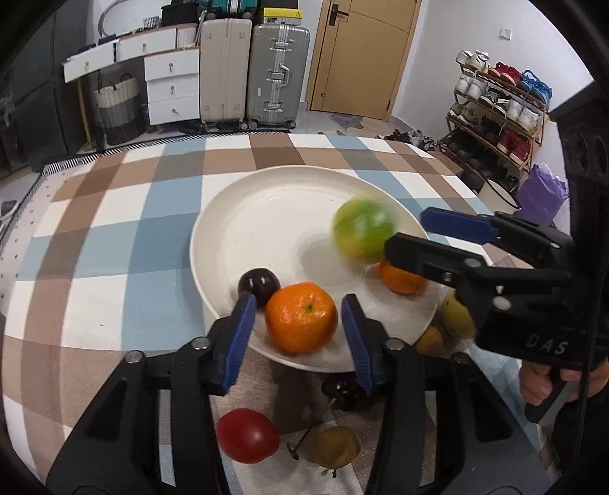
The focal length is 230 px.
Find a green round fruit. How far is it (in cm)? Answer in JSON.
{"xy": [362, 227], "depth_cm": 14.0}
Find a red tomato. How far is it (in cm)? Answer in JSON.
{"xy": [248, 437], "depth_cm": 8.0}
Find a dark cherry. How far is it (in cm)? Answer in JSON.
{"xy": [261, 282], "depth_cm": 14.2}
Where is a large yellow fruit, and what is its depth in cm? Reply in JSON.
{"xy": [455, 318], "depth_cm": 14.0}
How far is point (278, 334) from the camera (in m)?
0.120
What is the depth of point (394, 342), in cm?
7.3
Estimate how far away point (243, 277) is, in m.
0.146
